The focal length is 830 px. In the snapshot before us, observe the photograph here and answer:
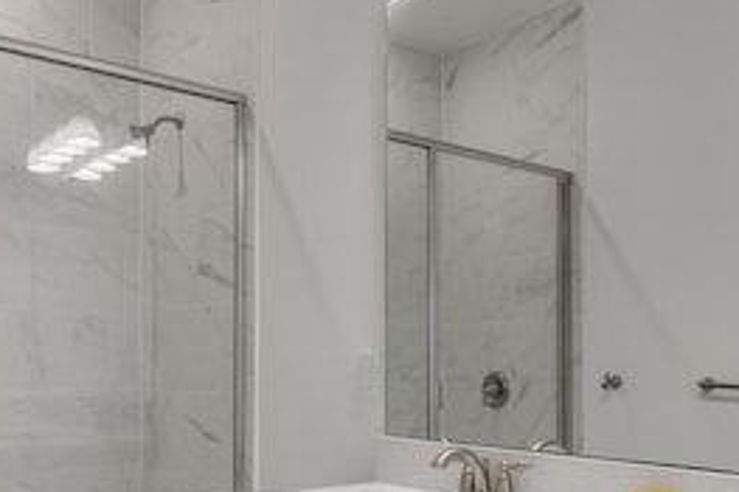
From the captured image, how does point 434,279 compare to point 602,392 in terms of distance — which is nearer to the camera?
point 602,392

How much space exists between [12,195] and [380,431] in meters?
1.33

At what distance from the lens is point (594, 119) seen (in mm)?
1575

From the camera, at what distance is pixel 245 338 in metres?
2.48

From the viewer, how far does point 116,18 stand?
323 cm

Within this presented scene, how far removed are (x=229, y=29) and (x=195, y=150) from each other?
1.29 ft

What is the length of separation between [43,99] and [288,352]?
1.02 metres

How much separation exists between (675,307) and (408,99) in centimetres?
85

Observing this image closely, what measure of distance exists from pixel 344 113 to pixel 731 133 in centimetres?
107

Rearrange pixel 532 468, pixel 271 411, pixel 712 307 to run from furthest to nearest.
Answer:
1. pixel 271 411
2. pixel 532 468
3. pixel 712 307

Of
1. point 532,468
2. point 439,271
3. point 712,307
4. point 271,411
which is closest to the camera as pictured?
point 712,307

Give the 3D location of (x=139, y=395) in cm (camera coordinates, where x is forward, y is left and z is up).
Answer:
(264, 72, -48)

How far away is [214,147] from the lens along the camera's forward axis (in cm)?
264

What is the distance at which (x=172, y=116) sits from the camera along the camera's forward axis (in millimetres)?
2671

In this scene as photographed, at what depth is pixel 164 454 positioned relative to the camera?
2.60 meters

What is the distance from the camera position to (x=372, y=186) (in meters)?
2.08

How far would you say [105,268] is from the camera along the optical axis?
2.70 m

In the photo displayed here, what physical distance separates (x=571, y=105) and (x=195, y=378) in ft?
4.89

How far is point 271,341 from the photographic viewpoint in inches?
94.3

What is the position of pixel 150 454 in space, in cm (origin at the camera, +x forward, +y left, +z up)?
(262, 69, -67)

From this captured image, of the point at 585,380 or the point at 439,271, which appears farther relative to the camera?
the point at 439,271

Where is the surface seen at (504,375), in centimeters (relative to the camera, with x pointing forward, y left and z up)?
(172, -29, -28)

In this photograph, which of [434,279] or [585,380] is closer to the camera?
[585,380]
